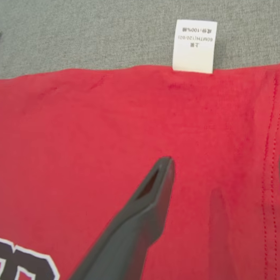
the red cloth @ <87, 122> z distance from camera: 20 cm
true distance the label @ <194, 46> to the red cloth @ <87, 122>: 9 cm
closest to lens, the label @ <194, 46> or the point at <56, 5>: the label @ <194, 46>
depth diff the point at <17, 133> - the point at <137, 177>: 6 cm
spatial distance the point at <56, 5> to the point at <223, 14>: 17 cm
depth margin the point at <32, 14> over the point at <255, 248>: 16 cm
the point at <48, 171> depth from viewpoint: 21 cm
the point at <223, 14> z distance from camera: 18 cm
